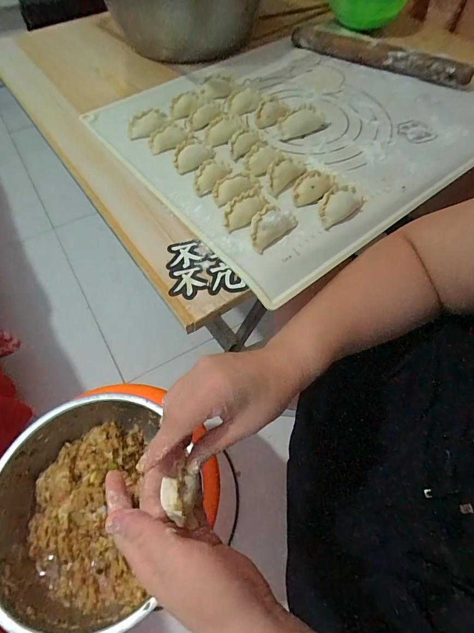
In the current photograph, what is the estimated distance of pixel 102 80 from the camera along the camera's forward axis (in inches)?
20.83

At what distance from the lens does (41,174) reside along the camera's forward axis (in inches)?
47.47

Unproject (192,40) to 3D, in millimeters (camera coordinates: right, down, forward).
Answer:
(-72, -445, 565)

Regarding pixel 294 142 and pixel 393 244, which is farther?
pixel 294 142

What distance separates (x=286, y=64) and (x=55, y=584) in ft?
2.498

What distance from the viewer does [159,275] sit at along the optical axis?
1.114ft

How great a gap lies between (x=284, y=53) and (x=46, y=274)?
34.57 inches

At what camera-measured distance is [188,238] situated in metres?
0.365

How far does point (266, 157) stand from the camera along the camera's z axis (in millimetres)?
413

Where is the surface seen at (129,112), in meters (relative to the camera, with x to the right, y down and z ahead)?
(-0.150, -0.283, 0.485)

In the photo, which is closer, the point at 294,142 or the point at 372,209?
the point at 372,209

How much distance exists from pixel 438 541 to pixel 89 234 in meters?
0.992

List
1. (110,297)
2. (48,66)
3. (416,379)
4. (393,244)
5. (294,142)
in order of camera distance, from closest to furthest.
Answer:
(393,244), (416,379), (294,142), (48,66), (110,297)

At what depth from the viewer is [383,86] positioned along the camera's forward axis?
51.8cm

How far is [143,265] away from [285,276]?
5.49 inches

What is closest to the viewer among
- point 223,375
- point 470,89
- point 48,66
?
point 223,375

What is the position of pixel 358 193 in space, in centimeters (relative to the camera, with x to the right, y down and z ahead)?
(13.5, -13.6, 38.8)

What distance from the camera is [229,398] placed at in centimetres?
25.4

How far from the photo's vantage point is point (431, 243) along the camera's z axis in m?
0.336

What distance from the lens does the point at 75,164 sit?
1.424 ft

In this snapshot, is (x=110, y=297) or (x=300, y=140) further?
(x=110, y=297)

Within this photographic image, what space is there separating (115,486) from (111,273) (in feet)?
2.134

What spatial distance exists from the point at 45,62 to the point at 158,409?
62.5cm
